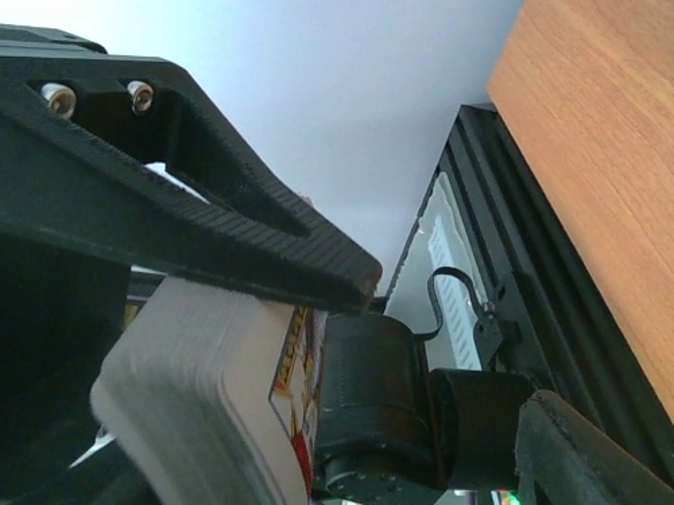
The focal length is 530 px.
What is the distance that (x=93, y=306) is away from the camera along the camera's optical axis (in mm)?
149

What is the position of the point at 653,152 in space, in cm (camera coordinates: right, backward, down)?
(14.6, -23.1, -4.6)

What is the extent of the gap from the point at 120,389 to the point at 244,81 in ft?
1.440

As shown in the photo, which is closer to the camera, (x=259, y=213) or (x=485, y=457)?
(x=259, y=213)

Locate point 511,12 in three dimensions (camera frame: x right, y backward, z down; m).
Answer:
(0.148, -0.428, -0.203)

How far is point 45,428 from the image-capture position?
0.420 ft

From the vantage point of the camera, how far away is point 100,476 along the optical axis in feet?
0.220

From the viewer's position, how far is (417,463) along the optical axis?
0.782 ft

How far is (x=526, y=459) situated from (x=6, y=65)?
109mm

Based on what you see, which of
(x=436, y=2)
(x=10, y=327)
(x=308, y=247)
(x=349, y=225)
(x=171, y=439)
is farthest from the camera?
(x=349, y=225)

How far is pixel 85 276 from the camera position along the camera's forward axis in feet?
0.462

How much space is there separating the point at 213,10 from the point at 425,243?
28.8cm

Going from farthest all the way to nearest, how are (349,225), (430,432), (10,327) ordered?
(349,225)
(430,432)
(10,327)

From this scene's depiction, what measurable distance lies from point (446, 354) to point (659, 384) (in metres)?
0.226

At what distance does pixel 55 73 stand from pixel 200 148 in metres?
0.032

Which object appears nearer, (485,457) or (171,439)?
(171,439)

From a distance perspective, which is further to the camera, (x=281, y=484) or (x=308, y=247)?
(x=308, y=247)

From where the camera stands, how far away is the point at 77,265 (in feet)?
0.447

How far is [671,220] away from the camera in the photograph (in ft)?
0.709

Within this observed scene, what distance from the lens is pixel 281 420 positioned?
78 mm

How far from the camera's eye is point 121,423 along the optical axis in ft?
0.217

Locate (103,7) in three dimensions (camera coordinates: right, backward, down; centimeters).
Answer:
(-18.6, -42.2, -19.5)
